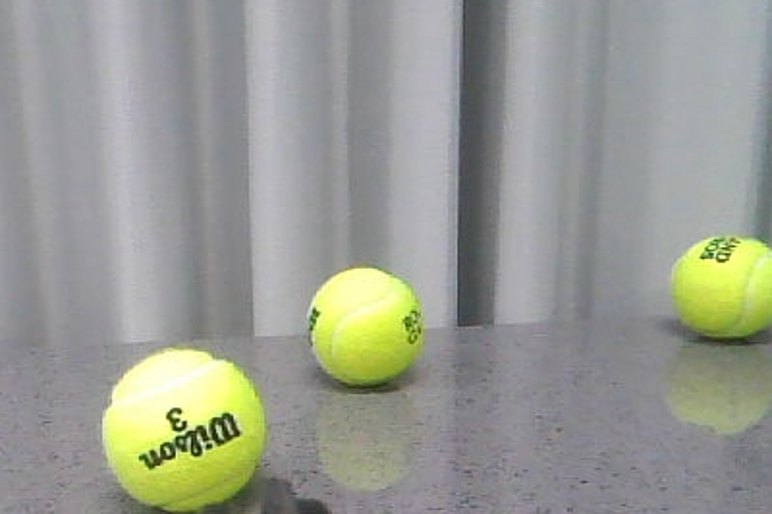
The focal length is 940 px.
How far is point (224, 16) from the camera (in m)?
0.64
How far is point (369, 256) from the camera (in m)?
0.69
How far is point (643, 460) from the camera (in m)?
0.43
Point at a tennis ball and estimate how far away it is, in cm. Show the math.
Pixel: (184, 431)
Edge pixels: (156, 507), (212, 354)
Size in the image = √((212 − 156)² + (507 − 354)²) = 163 px
Physical size ≈ 6.7 cm
Distance from the camera = focal length × physical size ÷ size in the image = 940 × 6.7 ÷ 163 = 38.6 cm
